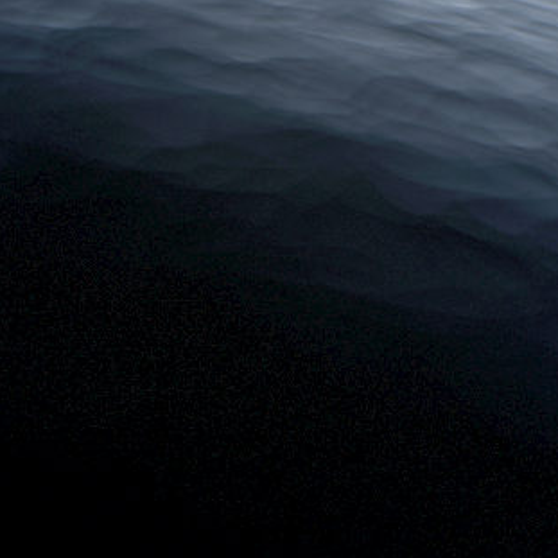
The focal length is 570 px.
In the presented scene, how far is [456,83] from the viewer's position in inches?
1178

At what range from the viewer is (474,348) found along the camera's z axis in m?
15.2

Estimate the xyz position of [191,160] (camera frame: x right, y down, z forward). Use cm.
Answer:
(-296, -379, 1847)

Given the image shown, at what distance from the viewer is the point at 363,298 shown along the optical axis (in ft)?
50.9

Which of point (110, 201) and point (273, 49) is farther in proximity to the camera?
point (273, 49)

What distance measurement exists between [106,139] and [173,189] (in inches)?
128

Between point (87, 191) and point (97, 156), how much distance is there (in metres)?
1.92

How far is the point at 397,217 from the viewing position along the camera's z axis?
19.0 meters

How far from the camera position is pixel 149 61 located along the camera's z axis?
23.5 metres

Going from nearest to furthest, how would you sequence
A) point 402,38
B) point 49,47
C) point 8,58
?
point 8,58
point 49,47
point 402,38

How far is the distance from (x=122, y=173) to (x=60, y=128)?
3.06 m

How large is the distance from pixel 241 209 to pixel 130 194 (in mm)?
3286

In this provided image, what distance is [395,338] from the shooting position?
1466cm

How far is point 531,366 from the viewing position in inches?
602

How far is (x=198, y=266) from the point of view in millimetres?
14633

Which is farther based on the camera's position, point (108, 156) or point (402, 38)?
point (402, 38)

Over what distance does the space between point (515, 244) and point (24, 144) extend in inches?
608

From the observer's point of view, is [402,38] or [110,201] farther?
[402,38]

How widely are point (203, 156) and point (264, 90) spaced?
6.50 metres

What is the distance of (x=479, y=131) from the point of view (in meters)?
26.0

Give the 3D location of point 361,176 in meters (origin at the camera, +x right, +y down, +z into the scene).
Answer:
(2.52, -3.40, 20.46)

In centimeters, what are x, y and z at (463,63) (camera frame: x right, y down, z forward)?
(894, -1091, 3252)

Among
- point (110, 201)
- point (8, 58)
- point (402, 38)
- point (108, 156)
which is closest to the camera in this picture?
point (110, 201)
